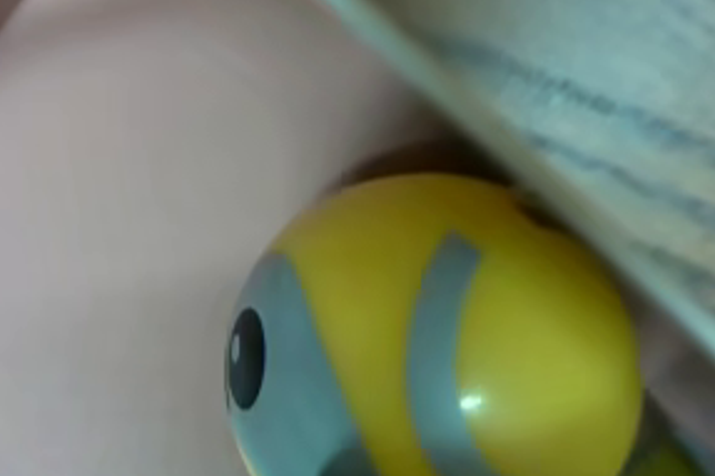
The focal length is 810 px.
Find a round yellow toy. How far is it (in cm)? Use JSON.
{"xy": [432, 382], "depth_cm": 9.9}
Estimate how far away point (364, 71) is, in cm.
14.4
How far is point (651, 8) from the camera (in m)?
0.137
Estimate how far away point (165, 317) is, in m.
0.157
